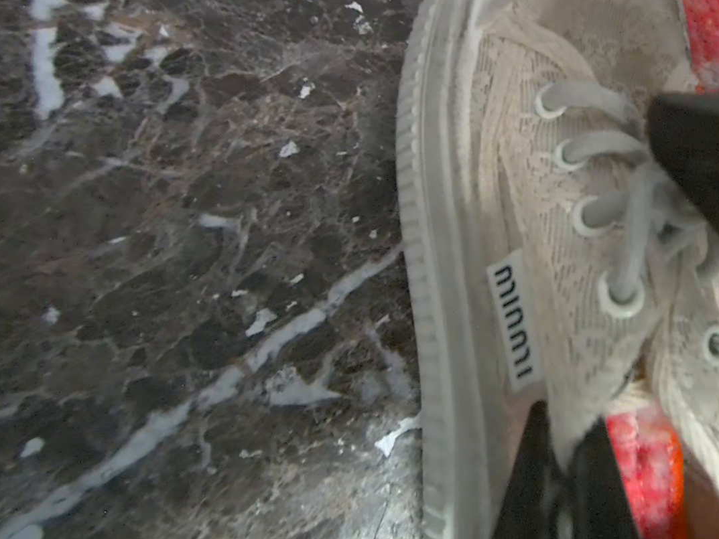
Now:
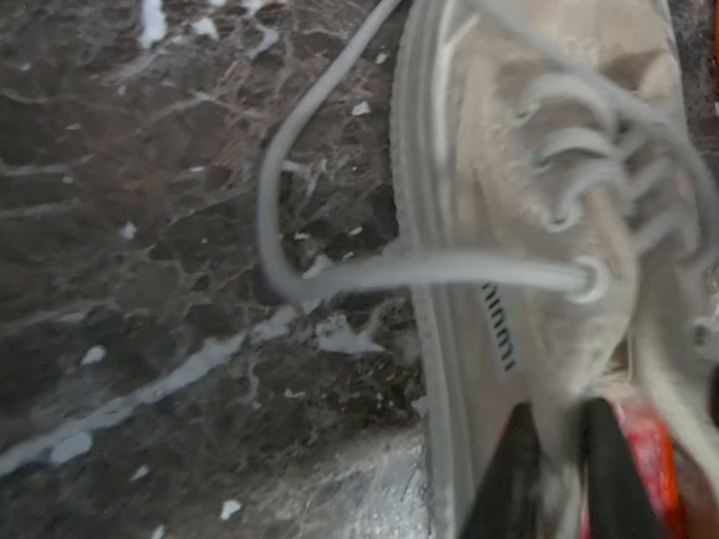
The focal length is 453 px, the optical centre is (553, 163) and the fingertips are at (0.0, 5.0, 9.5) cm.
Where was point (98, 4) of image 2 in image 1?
out of view
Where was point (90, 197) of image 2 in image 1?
[5, 286]
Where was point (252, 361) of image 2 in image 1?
[201, 427]
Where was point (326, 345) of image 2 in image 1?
[278, 399]
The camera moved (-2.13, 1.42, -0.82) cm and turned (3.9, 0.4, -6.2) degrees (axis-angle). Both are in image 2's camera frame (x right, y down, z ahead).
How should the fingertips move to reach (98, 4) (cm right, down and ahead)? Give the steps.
In image 1: out of view, so can't triangulate
Depth ≈ 13.6 cm
Right of the camera ≈ -13.8 cm
Down from the camera ≈ -4.5 cm
Offset = (right, down, depth) − fingertips = (-13.8, -4.5, 13.6) − (0.0, 5.0, 9.5) = (-13.8, -9.5, 4.1) cm
If I closed now, would that point be between the fingertips? no
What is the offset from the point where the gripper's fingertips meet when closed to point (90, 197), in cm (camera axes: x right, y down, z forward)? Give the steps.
In image 1: (5, 286)
Lens distortion: small
With the camera's turn undone = (5, 286) rotated by (-3.9, -0.4, 6.2) degrees = (-24, 259)
Shift in x = -24 − 90 = -114 px
Pixels from centre = -24 − 553 = -577 px
Depth = (focal length × move right − pixels from centre × move ahead) / shift = (453 × (-2.13) − (-577) × (-0.82)) / (-114) = (-964.89 − 473.14) / (-114) = -1438.03 / (-114) = 12.6 cm
Right of the camera = (x − centre x) × depth / focal length = (90 − 553) × 12.6 / 453 = -12.9 cm
Down from the camera = (y − centre y) × depth / focal length = (197 − 163) × 12.6 / 453 = 0.9 cm
Offset = (right, down, depth) − fingertips = (-12.9, 0.9, 12.6) − (0.0, 5.0, 9.5) = (-12.9, -4.1, 3.1) cm
If I closed now, would that point be between the fingertips? no
